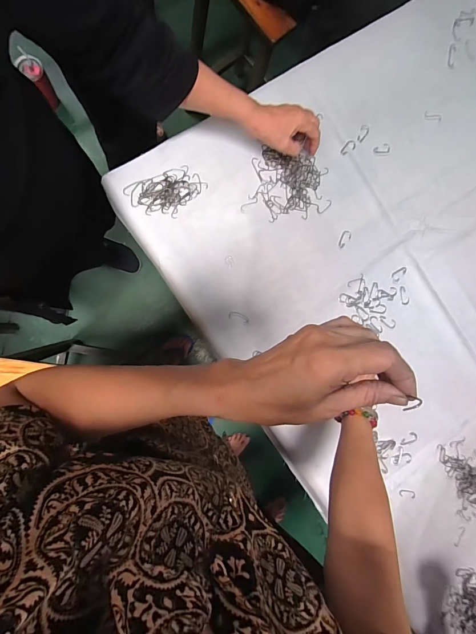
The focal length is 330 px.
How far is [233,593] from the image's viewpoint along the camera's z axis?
0.222 m

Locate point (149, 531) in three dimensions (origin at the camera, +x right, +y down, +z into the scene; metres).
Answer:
(-0.058, 0.141, 0.213)

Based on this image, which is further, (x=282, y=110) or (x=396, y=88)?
(x=396, y=88)

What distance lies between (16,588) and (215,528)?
0.170 metres

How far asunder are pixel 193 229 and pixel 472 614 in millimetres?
918

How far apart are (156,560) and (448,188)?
0.759 metres

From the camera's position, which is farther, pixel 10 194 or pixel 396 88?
pixel 396 88

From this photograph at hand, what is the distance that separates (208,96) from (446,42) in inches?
20.87

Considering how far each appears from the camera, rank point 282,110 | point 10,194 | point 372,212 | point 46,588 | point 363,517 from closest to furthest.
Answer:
point 46,588 → point 10,194 → point 363,517 → point 282,110 → point 372,212

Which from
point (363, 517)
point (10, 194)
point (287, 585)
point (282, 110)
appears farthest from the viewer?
point (282, 110)

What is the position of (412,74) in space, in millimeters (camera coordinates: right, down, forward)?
(340, -472, 635)

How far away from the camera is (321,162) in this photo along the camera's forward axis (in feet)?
2.023

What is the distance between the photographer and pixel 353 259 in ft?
2.055

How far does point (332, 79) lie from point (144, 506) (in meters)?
0.743

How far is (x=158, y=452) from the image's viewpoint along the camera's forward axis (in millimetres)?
389

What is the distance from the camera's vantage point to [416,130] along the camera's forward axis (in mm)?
642

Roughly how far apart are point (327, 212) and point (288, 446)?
17.64 inches

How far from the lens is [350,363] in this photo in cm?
20.2

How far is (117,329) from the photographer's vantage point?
1.327 metres

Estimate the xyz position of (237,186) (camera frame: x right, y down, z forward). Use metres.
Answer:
(-0.002, -0.238, 0.592)

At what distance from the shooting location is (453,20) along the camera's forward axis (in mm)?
642

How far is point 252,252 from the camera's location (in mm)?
600

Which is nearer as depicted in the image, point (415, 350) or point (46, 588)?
point (46, 588)
